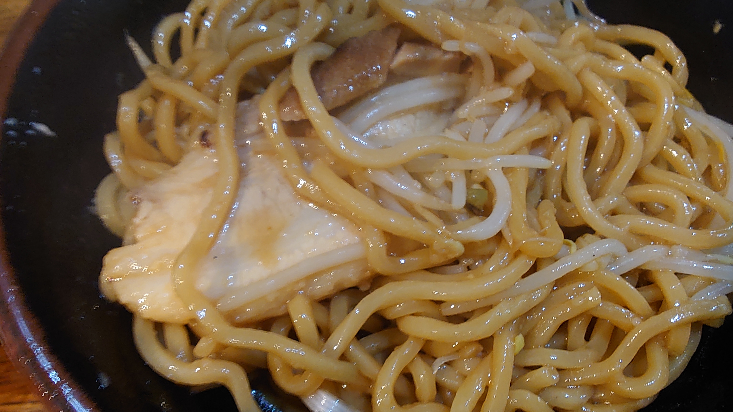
Who's farther from the camera here, the spot at [54, 376] or the spot at [669, 205]?
Answer: spot at [669, 205]
camera to the seared pork slice at [242, 252] distance pls
(in m) Number only.
Answer: 0.161
Estimate how far from the lens the spot at [174, 365] is. (in m) Number only.
Answer: 0.156
